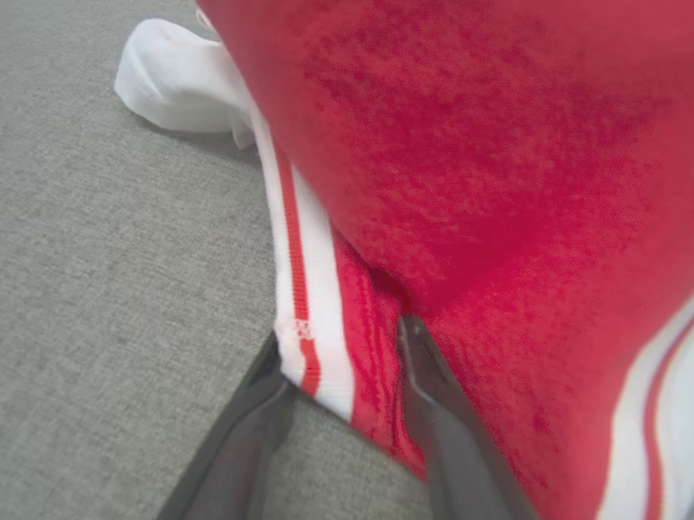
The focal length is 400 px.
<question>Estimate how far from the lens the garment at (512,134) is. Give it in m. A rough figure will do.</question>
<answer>0.08 m.</answer>
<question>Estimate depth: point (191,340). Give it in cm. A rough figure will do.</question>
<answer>10 cm.</answer>
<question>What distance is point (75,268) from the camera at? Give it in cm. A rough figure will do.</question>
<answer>11 cm.</answer>
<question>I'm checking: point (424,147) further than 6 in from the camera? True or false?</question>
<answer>False.</answer>
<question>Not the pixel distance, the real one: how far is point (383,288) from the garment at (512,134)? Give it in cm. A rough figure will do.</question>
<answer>4 cm.</answer>
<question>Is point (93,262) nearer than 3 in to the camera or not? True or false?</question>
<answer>False.</answer>
